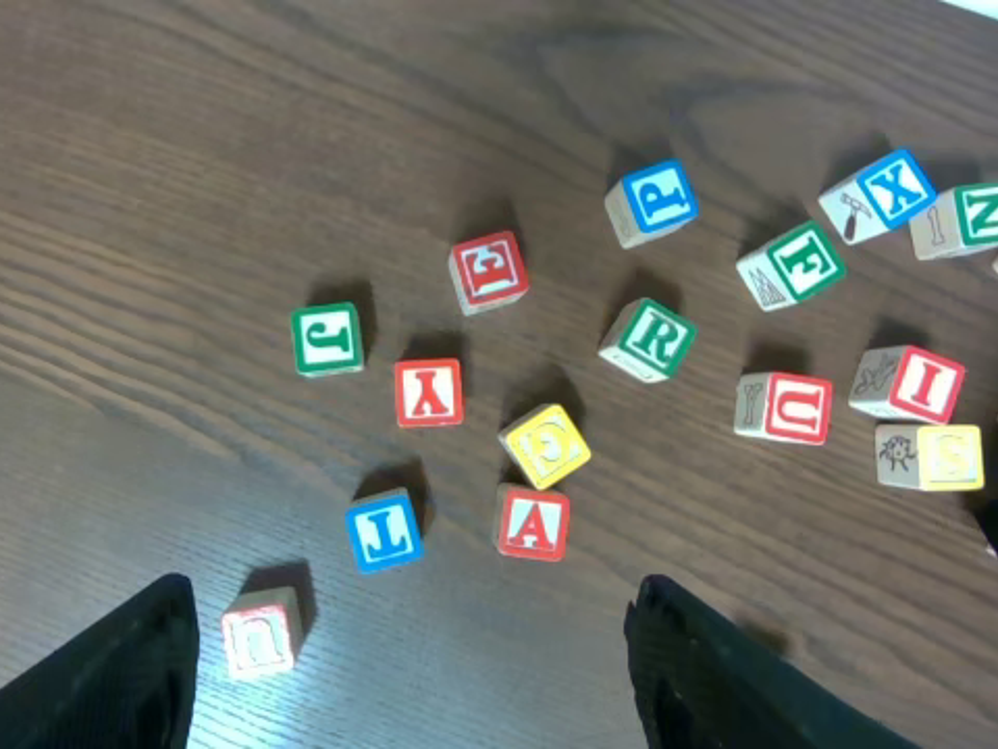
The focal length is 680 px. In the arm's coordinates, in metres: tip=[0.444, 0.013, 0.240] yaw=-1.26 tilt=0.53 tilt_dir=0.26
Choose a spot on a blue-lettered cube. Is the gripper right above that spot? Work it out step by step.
Blue-lettered cube: at (383, 519)
Going straight down, the gripper lands at: (390, 480)
Offset right in the picture ~ -0.003 m
Offset up in the picture ~ -0.015 m
Picture right, in the arm's axes = (cos(yaw), sin(yaw)) = (cos(-1.26), sin(-1.26)) = (0.306, -0.952)
Picture up, in the arm's axes = (-sin(yaw), cos(yaw)) = (0.952, 0.306)
Move = offset right * picture right + offset up * picture up = -0.003 * (0.306, -0.952) + (-0.015) * (0.952, 0.306) = (-0.015, -0.002) m
Goal = tip + move = (0.444, 0.013) + (-0.015, -0.002) = (0.429, 0.011) m
Distance to move = sqrt((-0.015)**2 + (-0.002)**2) = 0.015 m
Lined up (within 0.02 m)? 0.015 < 0.02, so yes
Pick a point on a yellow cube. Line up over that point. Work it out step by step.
Yellow cube: at (543, 444)
Going straight down, the gripper lands at: (390, 480)
Offset right in the picture ~ 0.070 m
Offset up in the picture ~ 0.019 m
Picture right, in the arm's axes = (cos(yaw), sin(yaw)) = (cos(-1.26), sin(-1.26)) = (0.306, -0.952)
Picture up, in the arm's axes = (-sin(yaw), cos(yaw)) = (0.952, 0.306)
Move = offset right * picture right + offset up * picture up = 0.070 * (0.306, -0.952) + 0.019 * (0.952, 0.306) = (0.040, -0.061) m
Goal = tip + move = (0.444, 0.013) + (0.040, -0.061) = (0.484, -0.048) m
Distance to move = sqrt(0.040**2 + (-0.061)**2) = 0.073 m
Lined up before moving (within 0.02 m)? 0.073 >= 0.02, so no
